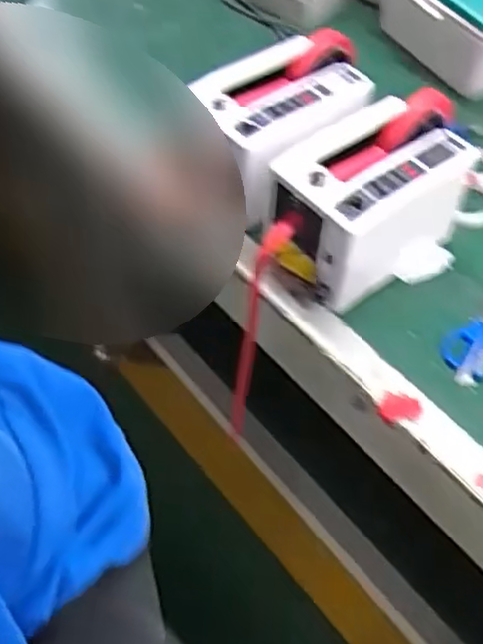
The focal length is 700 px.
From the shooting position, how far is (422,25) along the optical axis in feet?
3.684

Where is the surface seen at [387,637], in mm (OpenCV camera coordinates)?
(247, 523, 1201)

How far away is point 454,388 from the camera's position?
0.760m

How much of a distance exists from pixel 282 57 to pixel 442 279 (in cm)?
35.0

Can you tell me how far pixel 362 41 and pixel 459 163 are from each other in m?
0.388

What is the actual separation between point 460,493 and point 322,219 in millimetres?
307

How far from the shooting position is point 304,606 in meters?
1.260

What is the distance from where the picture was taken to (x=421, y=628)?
1184 mm

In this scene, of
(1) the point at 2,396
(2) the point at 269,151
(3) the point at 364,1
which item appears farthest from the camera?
(3) the point at 364,1

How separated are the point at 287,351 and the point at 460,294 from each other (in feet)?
0.736

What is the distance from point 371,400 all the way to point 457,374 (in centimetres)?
10.5

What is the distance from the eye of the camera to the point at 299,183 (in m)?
0.746

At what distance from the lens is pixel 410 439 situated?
71.3 cm

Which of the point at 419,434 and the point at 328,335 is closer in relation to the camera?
the point at 419,434

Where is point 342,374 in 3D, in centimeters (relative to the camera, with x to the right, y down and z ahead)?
(11.2, 5.7, 76.9)

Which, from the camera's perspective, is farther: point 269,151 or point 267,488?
point 267,488

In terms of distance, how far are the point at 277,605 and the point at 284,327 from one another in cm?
65.8

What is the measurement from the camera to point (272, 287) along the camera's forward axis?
82.3 cm

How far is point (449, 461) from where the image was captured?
27.34 inches

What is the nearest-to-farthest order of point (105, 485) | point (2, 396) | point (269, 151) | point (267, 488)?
point (2, 396) → point (105, 485) → point (269, 151) → point (267, 488)

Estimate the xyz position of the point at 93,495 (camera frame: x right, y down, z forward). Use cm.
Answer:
(-7.5, 8.8, 37.2)

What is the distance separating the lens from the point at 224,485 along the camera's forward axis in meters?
1.387

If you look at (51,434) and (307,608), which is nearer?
(51,434)
